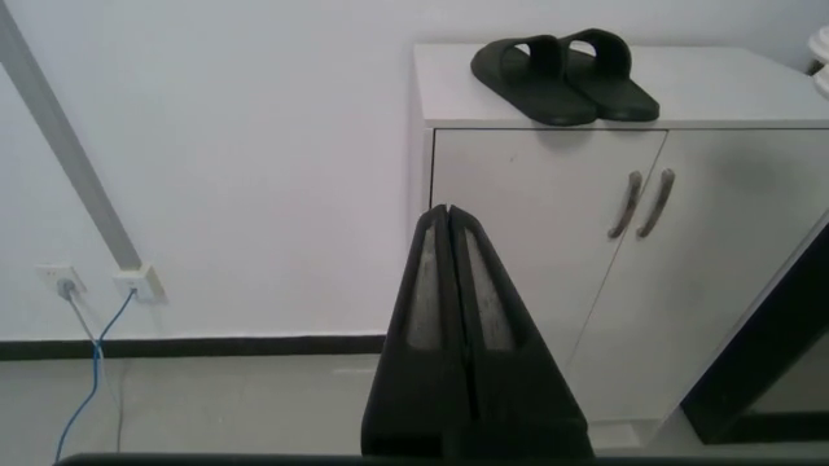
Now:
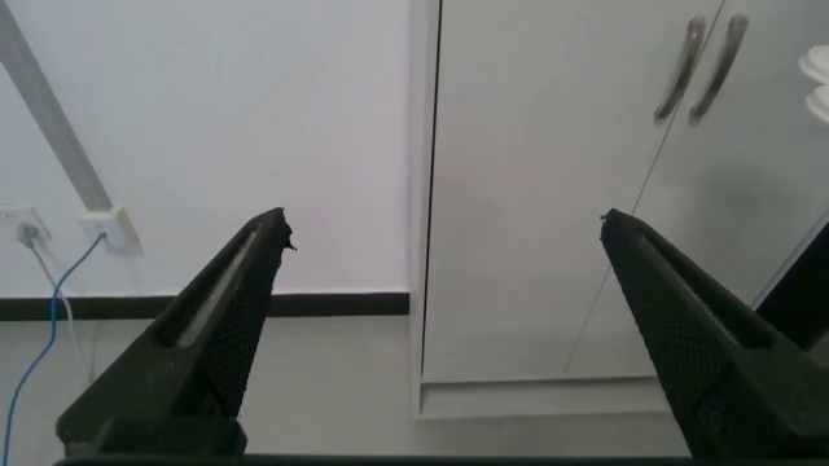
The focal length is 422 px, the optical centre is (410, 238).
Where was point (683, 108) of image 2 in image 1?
[630, 230]
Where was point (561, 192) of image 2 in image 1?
[532, 288]
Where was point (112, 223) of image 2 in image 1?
[142, 280]
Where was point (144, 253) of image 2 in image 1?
[168, 302]
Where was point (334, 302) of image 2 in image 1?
[338, 342]
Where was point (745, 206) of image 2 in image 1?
[687, 294]
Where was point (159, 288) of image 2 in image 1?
[181, 331]
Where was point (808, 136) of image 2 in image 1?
[734, 246]
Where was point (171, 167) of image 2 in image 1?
[196, 235]
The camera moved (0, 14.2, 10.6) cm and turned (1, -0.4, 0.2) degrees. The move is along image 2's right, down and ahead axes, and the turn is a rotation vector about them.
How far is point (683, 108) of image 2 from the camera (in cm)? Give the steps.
Match in image 1: (630, 230)
Lens distortion: small
Corrected for the turn = (630, 230) rotated by (-1, 0.4, -0.2) degrees = (634, 237)
Disparity in y = 237 - 108 = 129 px
Pixels from centre = 237 - 238 = -1 px
Depth = (focal length * move down - pixels from centre * move ahead) / disparity = (422 * 14.2 - (-1) * 10.6) / 129 = (5992.4 - (-10.6)) / 129 = 6003 / 129 = 46.5 cm
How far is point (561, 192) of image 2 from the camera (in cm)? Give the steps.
Match in image 1: (532, 288)
Lens distortion: small
Corrected for the turn = (532, 288) rotated by (-1, 0.4, -0.2) degrees = (536, 295)
Disparity in y = 295 - 192 = 103 px
Pixels from centre = 295 - 238 = 57 px
Depth = (focal length * move down - pixels from centre * move ahead) / disparity = (422 * 14.2 - 57 * 10.6) / 103 = (5992.4 - 604.2) / 103 = 5388.2 / 103 = 52.3 cm
